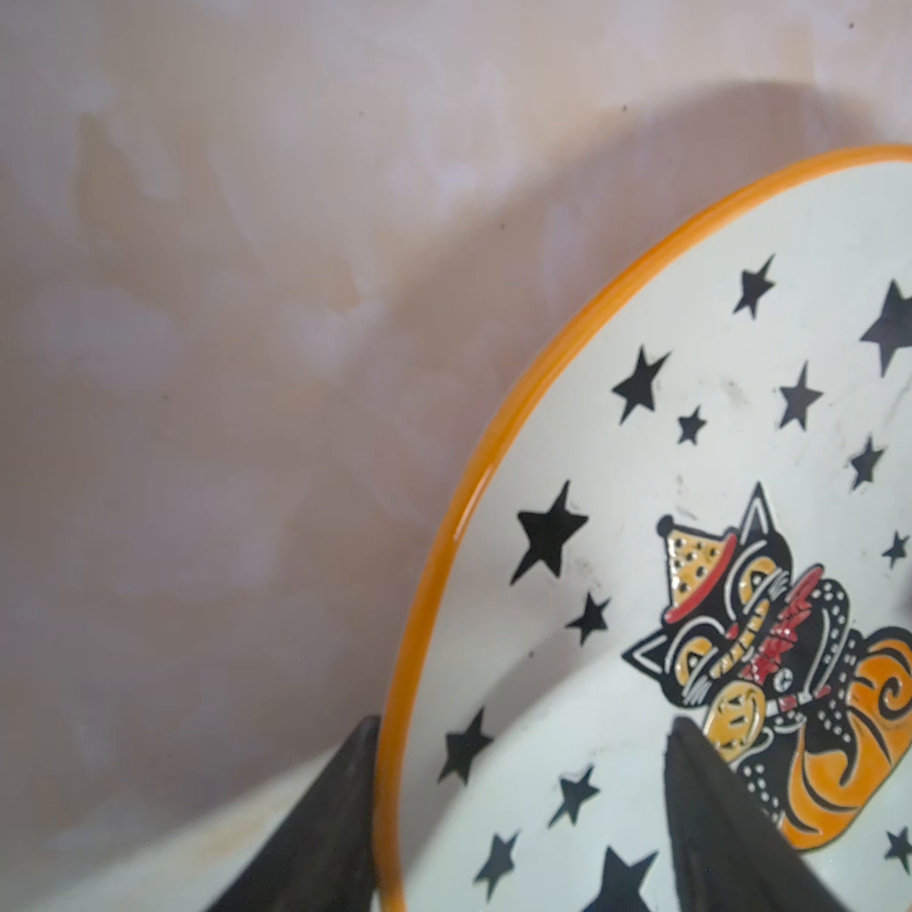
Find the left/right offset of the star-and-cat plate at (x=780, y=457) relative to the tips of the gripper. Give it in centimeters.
right 6
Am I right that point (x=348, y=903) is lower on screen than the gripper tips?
yes
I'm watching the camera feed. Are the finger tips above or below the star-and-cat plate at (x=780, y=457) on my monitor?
below
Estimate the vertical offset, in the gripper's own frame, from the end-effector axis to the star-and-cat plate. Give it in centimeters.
up 3
